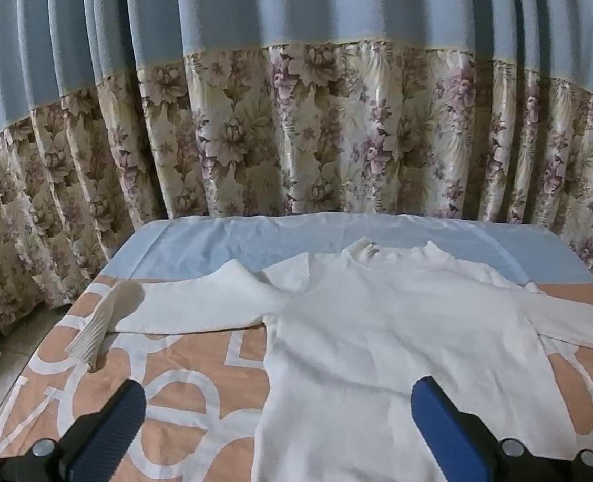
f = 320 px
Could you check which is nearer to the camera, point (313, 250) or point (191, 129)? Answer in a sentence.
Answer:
I'd say point (313, 250).
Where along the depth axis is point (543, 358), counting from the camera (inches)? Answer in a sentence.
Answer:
It's roughly 12.1 inches from the lens.
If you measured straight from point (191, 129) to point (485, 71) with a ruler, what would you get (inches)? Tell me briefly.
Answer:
Straight line: 32.4 inches.
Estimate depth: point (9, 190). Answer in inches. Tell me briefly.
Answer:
Approximately 36.8 inches.
